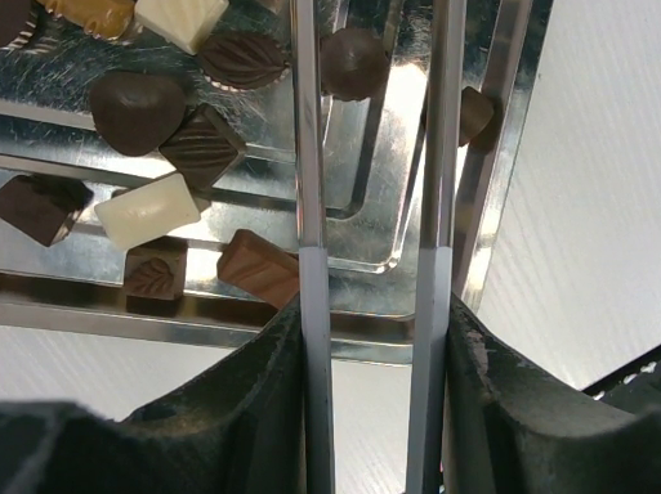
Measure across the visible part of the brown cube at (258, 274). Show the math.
Actual span: about 2.2 cm
Edge pixels: (250, 292), (274, 245)
Span in pixels = sqrt((274 - 250)^2 + (292 - 245)^2) = 53 px
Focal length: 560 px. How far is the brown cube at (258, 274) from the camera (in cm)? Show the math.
Distance from the camera = focal length * actual span / span in pixels = 560 * 2.2 / 53 = 23.2 cm
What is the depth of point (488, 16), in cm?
24.3
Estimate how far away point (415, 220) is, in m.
0.258
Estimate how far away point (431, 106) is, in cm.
11.7
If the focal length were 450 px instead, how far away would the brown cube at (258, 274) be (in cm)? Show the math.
Distance from the camera = focal length * actual span / span in pixels = 450 * 2.2 / 53 = 18.7 cm
